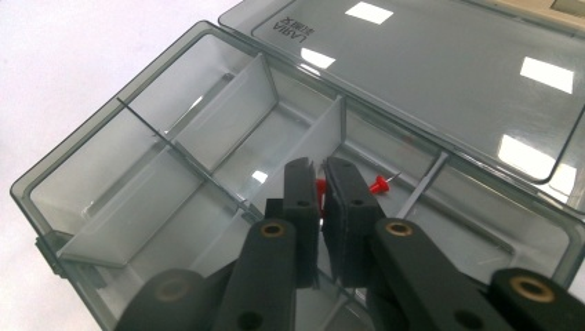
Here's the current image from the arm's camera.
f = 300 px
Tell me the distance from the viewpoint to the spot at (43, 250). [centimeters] 12.7 centimeters
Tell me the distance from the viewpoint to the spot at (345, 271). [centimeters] 7.7 centimeters
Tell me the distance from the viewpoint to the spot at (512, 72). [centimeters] 16.5 centimeters
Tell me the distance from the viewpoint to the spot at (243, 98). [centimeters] 15.6 centimeters
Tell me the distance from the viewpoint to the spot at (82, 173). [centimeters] 15.9 centimeters
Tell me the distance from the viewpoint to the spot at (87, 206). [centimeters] 17.3 centimeters
